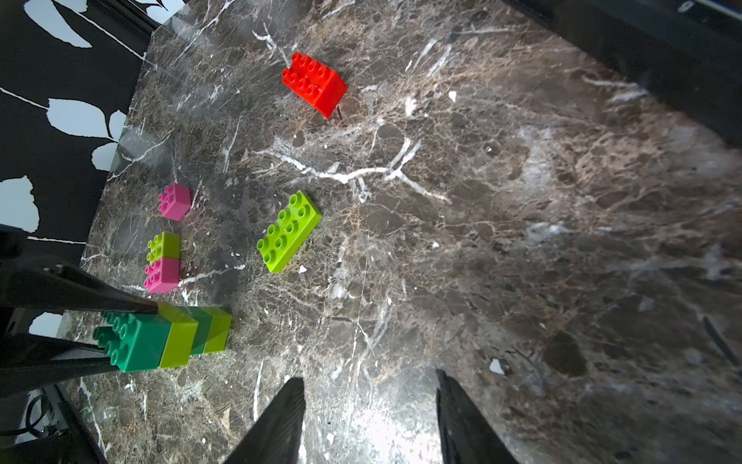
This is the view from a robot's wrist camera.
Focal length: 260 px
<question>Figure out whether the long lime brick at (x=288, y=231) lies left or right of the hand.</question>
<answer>left</answer>
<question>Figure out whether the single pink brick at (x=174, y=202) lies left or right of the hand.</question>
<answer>left</answer>
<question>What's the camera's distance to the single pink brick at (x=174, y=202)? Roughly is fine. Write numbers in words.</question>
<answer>thirty-three centimetres</answer>
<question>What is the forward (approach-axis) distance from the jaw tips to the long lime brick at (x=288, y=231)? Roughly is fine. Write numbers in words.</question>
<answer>thirteen centimetres</answer>
